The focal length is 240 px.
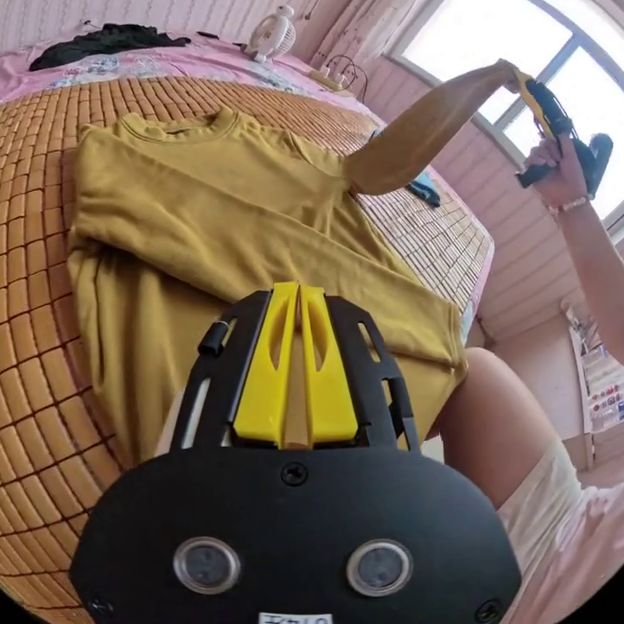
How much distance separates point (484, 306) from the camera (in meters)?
1.80

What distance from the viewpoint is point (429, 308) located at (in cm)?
39.9

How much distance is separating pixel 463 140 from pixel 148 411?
2.14 m

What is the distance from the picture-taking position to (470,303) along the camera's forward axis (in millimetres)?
559

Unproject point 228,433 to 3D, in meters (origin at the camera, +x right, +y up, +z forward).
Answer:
(-0.023, -0.035, 0.063)

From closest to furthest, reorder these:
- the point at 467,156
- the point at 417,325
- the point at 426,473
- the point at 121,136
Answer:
the point at 426,473
the point at 121,136
the point at 417,325
the point at 467,156

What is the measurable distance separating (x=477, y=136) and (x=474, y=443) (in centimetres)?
192.8

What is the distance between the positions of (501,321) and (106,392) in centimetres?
239.1

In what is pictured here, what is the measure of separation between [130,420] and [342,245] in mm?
351

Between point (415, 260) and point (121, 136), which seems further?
point (415, 260)

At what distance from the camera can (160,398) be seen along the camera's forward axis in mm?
177

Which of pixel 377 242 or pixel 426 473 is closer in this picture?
pixel 426 473

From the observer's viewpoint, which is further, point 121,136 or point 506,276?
point 506,276

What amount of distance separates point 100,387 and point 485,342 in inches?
89.48

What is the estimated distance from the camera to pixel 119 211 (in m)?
0.18

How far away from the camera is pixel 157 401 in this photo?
0.574ft

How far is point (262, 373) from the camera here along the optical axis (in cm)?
7.9

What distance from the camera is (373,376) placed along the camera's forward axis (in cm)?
8.0

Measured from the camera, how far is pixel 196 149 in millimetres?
286

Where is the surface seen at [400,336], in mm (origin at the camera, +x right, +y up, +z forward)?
(129, -38, 345)

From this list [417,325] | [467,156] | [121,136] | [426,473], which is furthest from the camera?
[467,156]

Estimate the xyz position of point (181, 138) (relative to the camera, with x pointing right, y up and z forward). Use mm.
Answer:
(-198, 257, 276)

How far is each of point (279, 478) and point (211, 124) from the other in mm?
465
